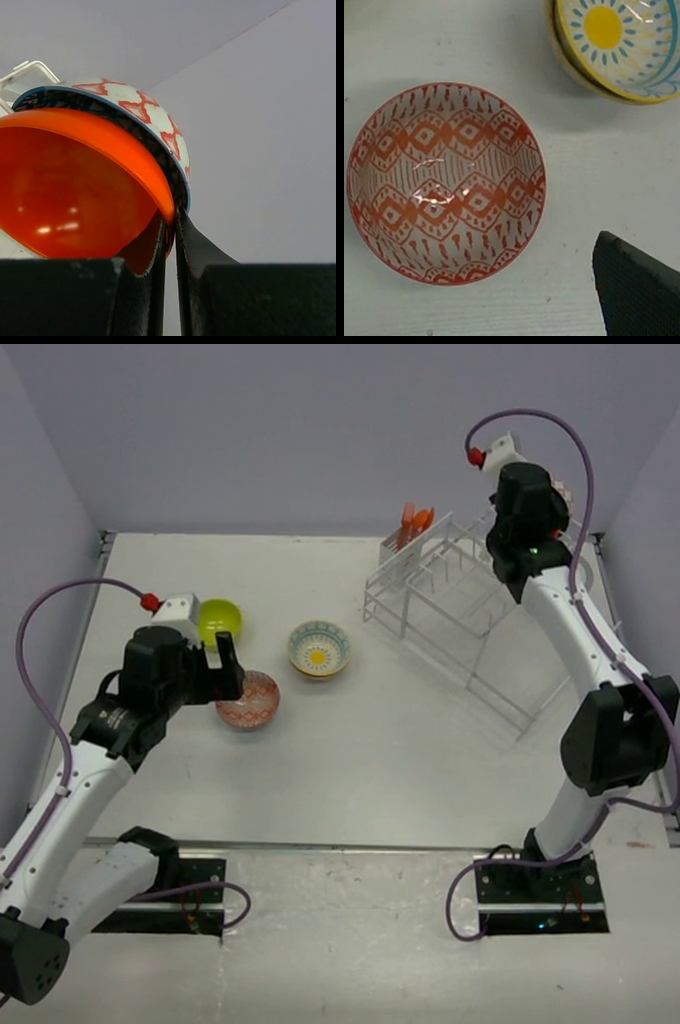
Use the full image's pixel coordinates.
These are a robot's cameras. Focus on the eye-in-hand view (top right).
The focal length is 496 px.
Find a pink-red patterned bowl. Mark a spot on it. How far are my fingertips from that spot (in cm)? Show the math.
Where the fingertips would meet: pixel (437, 265), depth ≈ 14.8 cm
Pink-red patterned bowl: pixel (447, 183), depth ≈ 33.1 cm
Ahead = object depth - fingertip depth = 33.1 - 14.8 = 18.3 cm
Right of the fingertips ≈ -0.4 cm
Down from the fingertips ≈ -2.5 cm
Distance = √(ahead² + right² + down²) = √(18.3² + (-0.4)² + (-2.5)²) = 18.5 cm
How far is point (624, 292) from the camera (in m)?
0.121
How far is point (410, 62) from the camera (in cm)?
34.3
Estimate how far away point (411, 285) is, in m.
0.330
